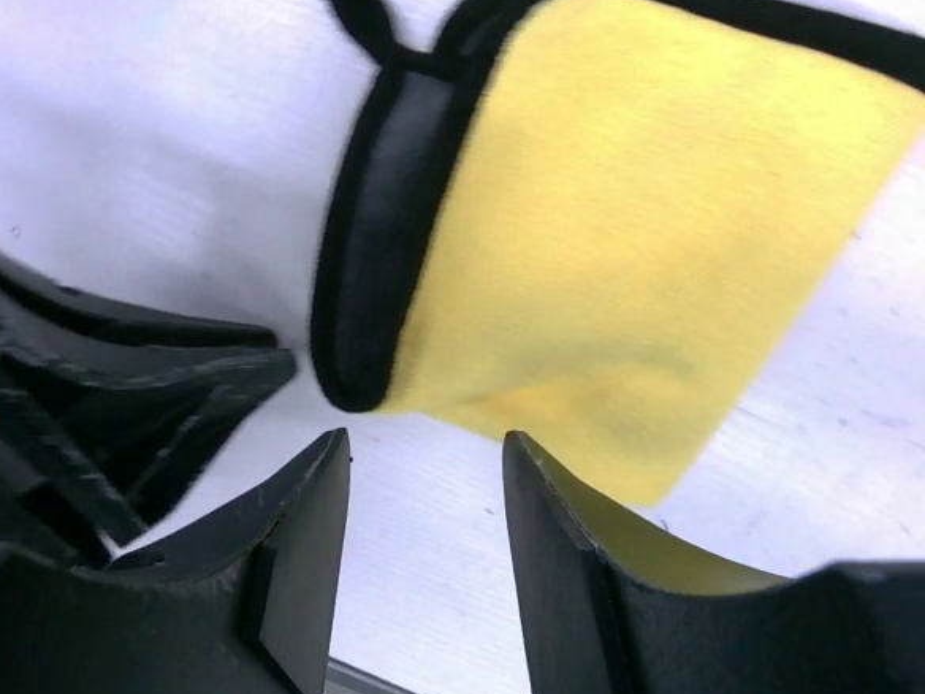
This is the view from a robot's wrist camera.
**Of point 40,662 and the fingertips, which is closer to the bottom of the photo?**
point 40,662

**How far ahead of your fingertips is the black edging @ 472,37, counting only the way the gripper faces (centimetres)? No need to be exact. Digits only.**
13

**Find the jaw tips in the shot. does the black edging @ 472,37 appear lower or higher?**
higher

